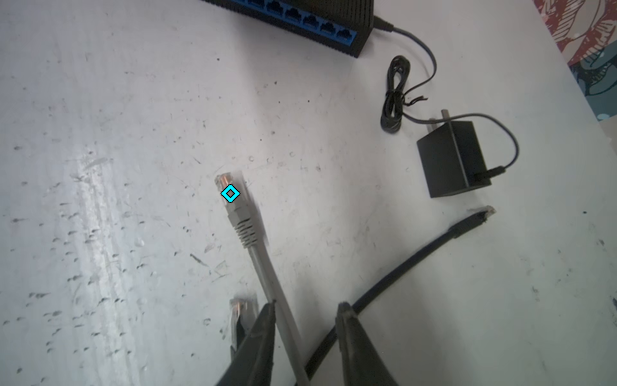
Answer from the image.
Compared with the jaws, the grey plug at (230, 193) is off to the left.
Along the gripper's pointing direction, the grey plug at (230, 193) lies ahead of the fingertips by 6.0 centimetres.
